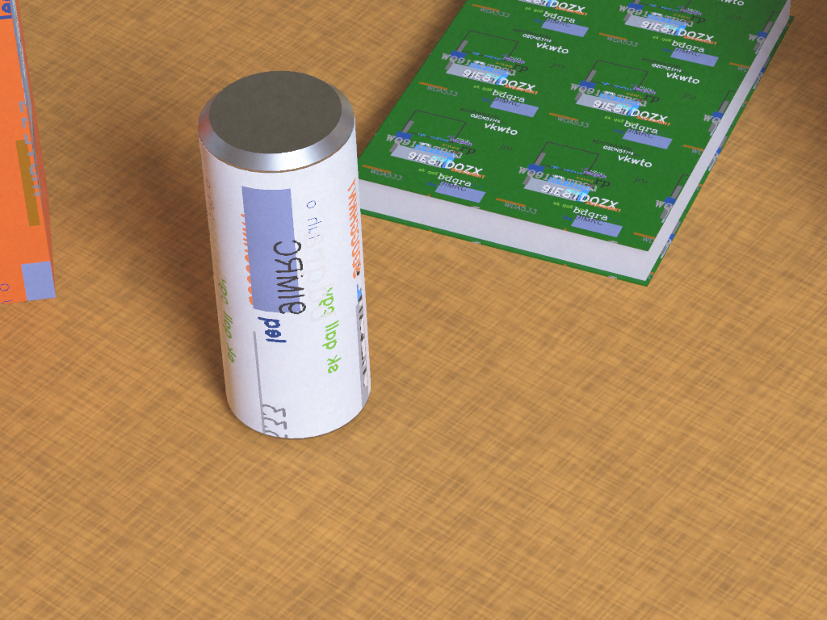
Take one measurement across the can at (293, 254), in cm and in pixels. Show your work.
True size ≈ 5.2 cm
Endpoints: (211, 260), (362, 250)
Size in pixels = sqrt((362 - 211)^2 + (260 - 250)^2) = 151 px
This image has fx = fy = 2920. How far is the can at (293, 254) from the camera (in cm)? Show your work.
Distance = focal length * true size / size in pixels = 2920 * 5.2 / 151 = 100.6 cm
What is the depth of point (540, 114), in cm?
116.3
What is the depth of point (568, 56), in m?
1.190
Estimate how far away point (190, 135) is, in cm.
119.1
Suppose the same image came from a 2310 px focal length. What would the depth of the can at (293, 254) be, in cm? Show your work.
Distance = focal length * true size / size in pixels = 2310 * 5.2 / 151 = 79.5 cm
